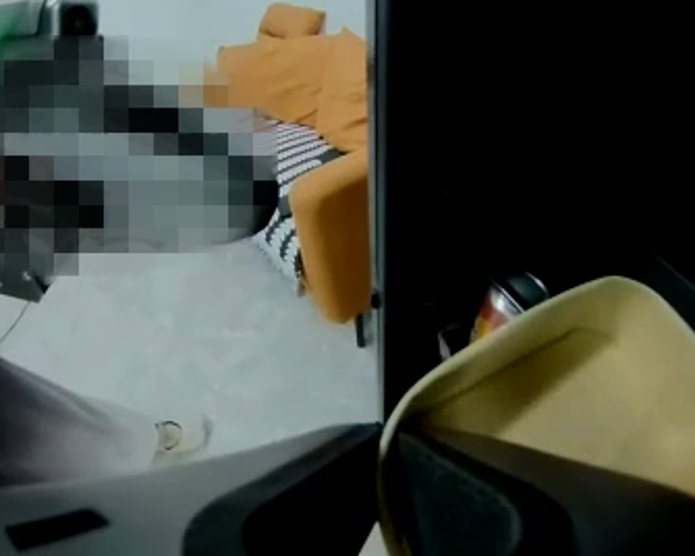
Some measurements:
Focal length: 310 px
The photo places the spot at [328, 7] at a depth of 100 centimeters.
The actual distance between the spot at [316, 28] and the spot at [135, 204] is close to 140 centimeters.
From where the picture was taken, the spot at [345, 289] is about 70 centimeters away.
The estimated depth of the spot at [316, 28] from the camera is 108 centimeters.
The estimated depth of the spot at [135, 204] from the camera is 9 centimeters.
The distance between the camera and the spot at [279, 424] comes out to 80 centimeters.
